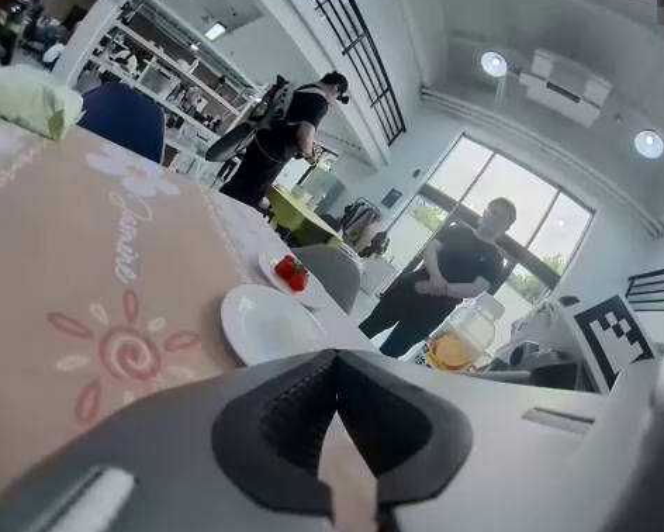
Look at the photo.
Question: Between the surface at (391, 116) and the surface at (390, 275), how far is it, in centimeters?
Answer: Roughly 347.0 cm in a straight line.

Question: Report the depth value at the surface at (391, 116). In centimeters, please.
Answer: It's roughly 393.7 cm from the lens.

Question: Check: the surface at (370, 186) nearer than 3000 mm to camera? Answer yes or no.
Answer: no

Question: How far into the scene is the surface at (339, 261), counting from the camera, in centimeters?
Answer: It's 84.9 cm away.

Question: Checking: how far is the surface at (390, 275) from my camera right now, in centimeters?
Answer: Roughly 400.1 cm from the viewpoint.

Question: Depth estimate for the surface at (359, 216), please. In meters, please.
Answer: The depth is 4.191 m.

